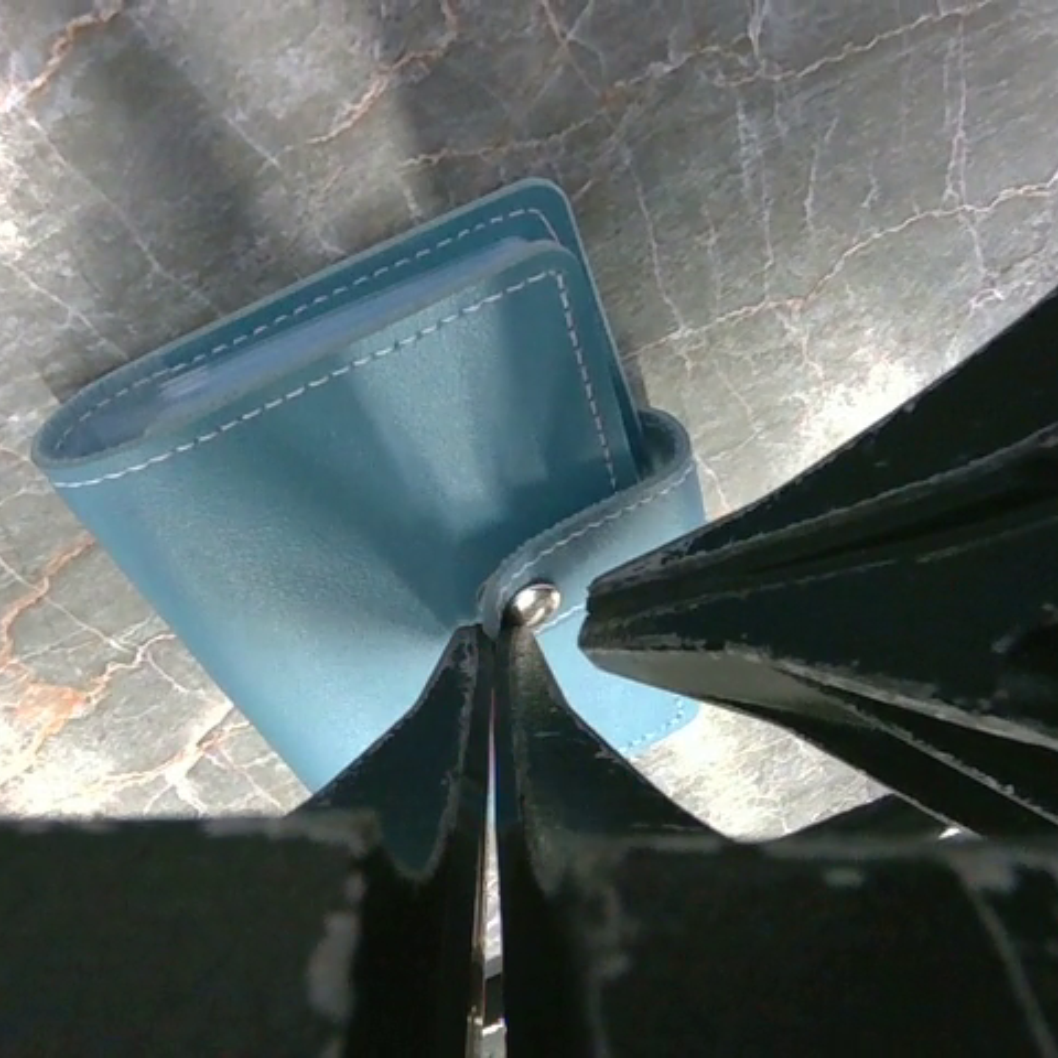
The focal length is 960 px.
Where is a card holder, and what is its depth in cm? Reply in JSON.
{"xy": [378, 457], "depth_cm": 12.6}
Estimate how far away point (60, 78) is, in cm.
10.8
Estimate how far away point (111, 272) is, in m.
0.122
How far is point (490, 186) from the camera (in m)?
0.129
